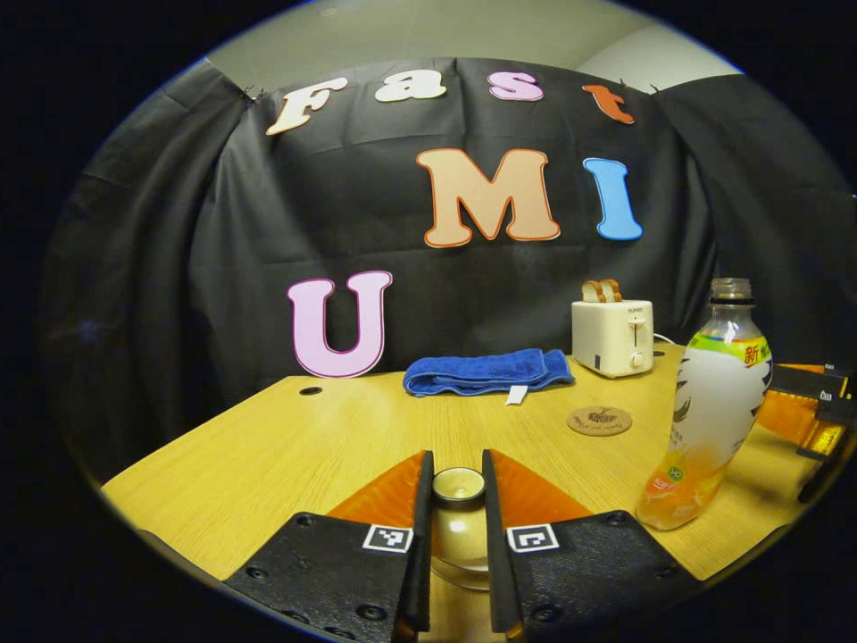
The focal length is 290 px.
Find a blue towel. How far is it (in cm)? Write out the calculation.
Position in the image: (473, 376)
Edge pixels: (403, 380), (568, 366)
Span in pixels = sqrt((568 - 403)^2 + (380 - 366)^2) = 166 px
True span: about 32.8 cm
Distance from the camera = focal length * true span / span in pixels = 290 * 32.8 / 166 = 57.3 cm
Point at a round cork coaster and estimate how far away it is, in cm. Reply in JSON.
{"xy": [596, 421], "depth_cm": 32.0}
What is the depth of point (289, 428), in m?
0.353
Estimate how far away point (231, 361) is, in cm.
58.9
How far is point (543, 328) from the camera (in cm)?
69.3
